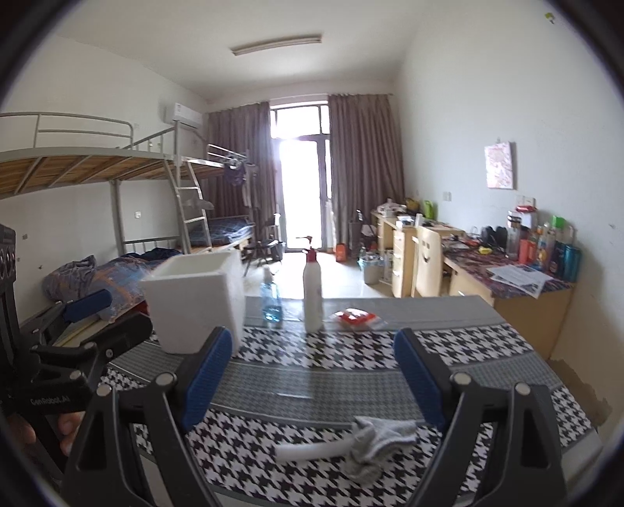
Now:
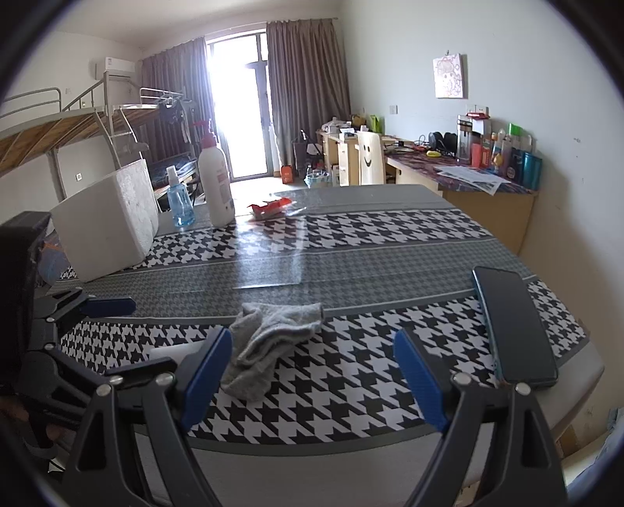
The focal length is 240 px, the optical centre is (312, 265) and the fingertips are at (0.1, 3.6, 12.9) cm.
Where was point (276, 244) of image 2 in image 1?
[368, 361]
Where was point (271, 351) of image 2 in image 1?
[386, 454]
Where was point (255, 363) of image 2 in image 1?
[376, 462]
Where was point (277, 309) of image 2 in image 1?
[384, 423]
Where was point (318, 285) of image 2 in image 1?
[406, 402]
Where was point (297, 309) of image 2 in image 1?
[399, 424]
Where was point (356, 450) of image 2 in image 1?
out of view
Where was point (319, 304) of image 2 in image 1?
[414, 421]
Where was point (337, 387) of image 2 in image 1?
[421, 474]
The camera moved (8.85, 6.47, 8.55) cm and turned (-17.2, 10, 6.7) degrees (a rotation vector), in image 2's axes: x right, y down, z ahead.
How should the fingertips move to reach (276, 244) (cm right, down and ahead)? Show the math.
In image 1: (368, 361)
Lens distortion: too large to triangulate
Estimated depth ≈ 34.2 cm
Right of the camera = (x − centre x) × depth ÷ focal length = (276 − 312) × 34.2 ÷ 240 = -5.1 cm
Down from the camera = (y − centre y) × depth ÷ focal length = (244 − 265) × 34.2 ÷ 240 = -3.0 cm
Offset = (right, down, depth) − fingertips = (-5.1, -3.0, 34.2) − (0.1, 3.6, 12.9) = (-5.2, -6.6, 21.3) cm
Would the fingertips close on that exact spot? no
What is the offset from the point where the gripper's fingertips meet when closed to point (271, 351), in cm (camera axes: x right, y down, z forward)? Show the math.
In image 1: (386, 454)
Lens distortion: too large to triangulate
Estimated depth ≈ 16.1 cm
Right of the camera ≈ -2.9 cm
Down from the camera ≈ 6.1 cm
Offset = (right, down, depth) − fingertips = (-2.9, 6.1, 16.1) − (0.1, 3.6, 12.9) = (-3.0, 2.5, 3.2) cm
Would the fingertips close on that exact spot? no
